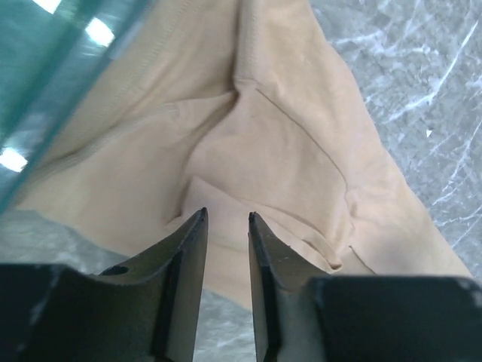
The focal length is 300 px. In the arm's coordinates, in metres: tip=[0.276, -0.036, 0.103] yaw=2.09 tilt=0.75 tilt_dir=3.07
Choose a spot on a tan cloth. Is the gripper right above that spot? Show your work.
Tan cloth: pixel (230, 112)
Going straight down, the gripper lands at: (178, 176)
Gap right in the image: about 0.040 m
Gap up in the image: about 0.048 m
Image right, in the arm's axes = (cos(yaw), sin(yaw)) = (cos(2.09), sin(2.09)) = (-0.496, 0.868)
Image up, in the arm's axes = (-sin(yaw), cos(yaw)) = (-0.868, -0.496)
Move = gap right * image right + gap up * image up = 0.040 * (-0.496, 0.868) + 0.048 * (-0.868, -0.496) = (-0.062, 0.011) m
Target = tip + move = (0.276, -0.036) + (-0.062, 0.011) = (0.214, -0.025) m
Length of the move = sqrt((-0.062)^2 + 0.011^2) = 0.063 m
Lined up (within 0.02 m)? 0.063 >= 0.02, so no
